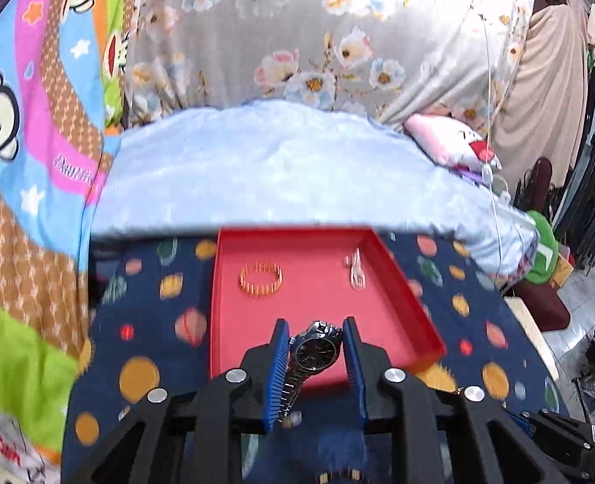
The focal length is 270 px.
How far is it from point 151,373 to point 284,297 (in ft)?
0.649

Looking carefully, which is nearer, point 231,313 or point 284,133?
point 231,313

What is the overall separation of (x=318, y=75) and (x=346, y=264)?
3.029 ft

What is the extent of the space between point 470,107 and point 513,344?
1176 mm

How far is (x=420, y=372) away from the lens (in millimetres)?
263

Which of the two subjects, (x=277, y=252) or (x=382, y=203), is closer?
(x=277, y=252)

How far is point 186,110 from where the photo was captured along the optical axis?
941 mm

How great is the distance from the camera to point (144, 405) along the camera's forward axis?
60 millimetres

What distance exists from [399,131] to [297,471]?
128.3cm

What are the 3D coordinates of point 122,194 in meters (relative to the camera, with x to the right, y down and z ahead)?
(-0.349, -0.097, 0.442)

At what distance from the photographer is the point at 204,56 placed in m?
0.831

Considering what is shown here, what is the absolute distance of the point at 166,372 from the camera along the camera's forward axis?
24.1cm

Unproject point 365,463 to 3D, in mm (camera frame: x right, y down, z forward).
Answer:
(62, 212, 184)

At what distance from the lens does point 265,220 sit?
43.1cm

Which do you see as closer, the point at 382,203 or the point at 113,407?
the point at 113,407

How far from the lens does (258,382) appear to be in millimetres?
78

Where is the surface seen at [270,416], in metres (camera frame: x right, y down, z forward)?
(-0.009, 0.052, 0.067)

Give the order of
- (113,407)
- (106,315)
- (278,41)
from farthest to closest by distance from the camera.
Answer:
(278,41)
(106,315)
(113,407)

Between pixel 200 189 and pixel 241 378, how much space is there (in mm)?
469

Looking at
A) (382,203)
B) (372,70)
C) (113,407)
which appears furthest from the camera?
(372,70)

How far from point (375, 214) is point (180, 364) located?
1.367 ft

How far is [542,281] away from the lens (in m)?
0.870

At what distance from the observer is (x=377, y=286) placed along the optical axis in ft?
1.254
